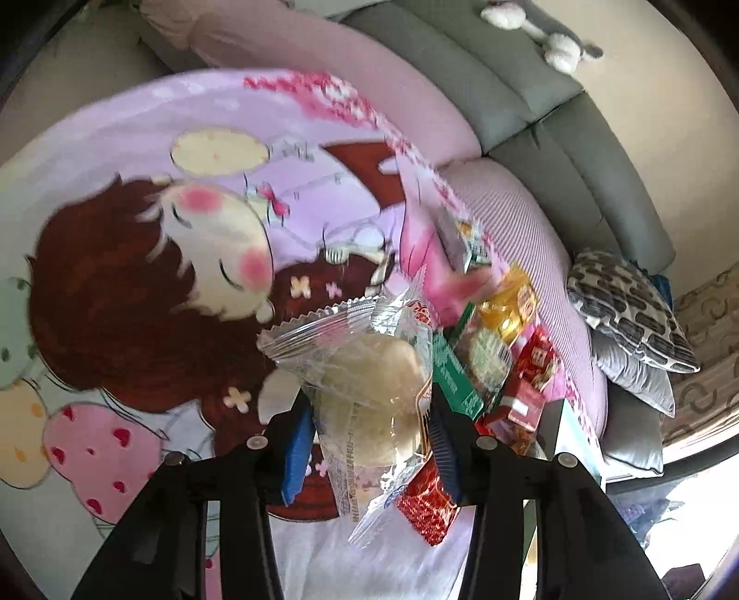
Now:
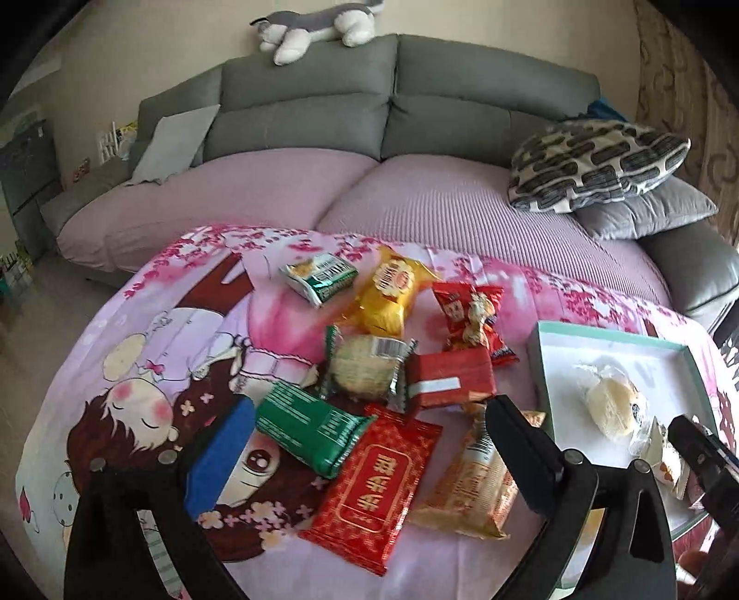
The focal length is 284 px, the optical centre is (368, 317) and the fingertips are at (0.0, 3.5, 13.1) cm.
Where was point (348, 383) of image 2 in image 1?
[477, 368]
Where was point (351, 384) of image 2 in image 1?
[478, 370]
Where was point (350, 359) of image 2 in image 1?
[483, 347]
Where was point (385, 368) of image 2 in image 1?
[500, 372]
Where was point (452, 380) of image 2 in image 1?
[525, 408]
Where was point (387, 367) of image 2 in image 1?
[501, 372]
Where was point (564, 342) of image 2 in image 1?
[566, 422]
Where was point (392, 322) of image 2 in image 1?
[508, 334]
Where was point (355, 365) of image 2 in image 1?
[485, 356]
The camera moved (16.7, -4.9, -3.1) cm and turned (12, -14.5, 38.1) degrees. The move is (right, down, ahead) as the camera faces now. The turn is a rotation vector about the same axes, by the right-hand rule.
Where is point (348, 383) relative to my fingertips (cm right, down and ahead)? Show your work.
Match in image 1: (477, 368)
Lens distortion: small
Corrected for the turn = (477, 368) rotated by (-12, 14.5, -38.1) degrees = (603, 319)
Parallax in x = 603 - 348 = 255 px
Pixels from centre = 603 - 368 = 235 px
Depth = (focal length · move right - pixels from centre · move ahead) / parallax = (284 · 16.7 - 235 · (-3.1)) / 255 = (4742.8 - (-728.5)) / 255 = 5471.3 / 255 = 21.5 cm
Right of the camera = (x - centre x) · depth / focal length = (348 - 368) · 21.5 / 284 = -1.5 cm
Down from the camera = (y - centre y) · depth / focal length = (383 - 317) · 21.5 / 284 = 5.0 cm
From the fingertips = (right, down, depth) - fingertips = (-1.5, 5.0, 21.5) - (0.0, 3.5, 13.1) = (-1.5, 1.5, 8.4) cm
Would the fingertips close on that exact spot? no
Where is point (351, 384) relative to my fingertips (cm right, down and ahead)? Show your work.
Match in image 1: (478, 370)
Lens distortion: small
Corrected for the turn = (478, 370) rotated by (-12, 14.5, -38.1) degrees = (606, 320)
Parallax in x = 606 - 351 = 255 px
Pixels from centre = 606 - 368 = 238 px
Depth = (focal length · move right - pixels from centre · move ahead) / parallax = (284 · 16.7 - 238 · (-3.1)) / 255 = (4742.8 - (-737.8)) / 255 = 5480.6 / 255 = 21.5 cm
Right of the camera = (x - centre x) · depth / focal length = (351 - 368) · 21.5 / 284 = -1.3 cm
Down from the camera = (y - centre y) · depth / focal length = (384 - 317) · 21.5 / 284 = 5.1 cm
From the fingertips = (right, down, depth) - fingertips = (-1.3, 5.1, 21.5) - (0.0, 3.5, 13.1) = (-1.3, 1.6, 8.4) cm
Would the fingertips close on that exact spot? no
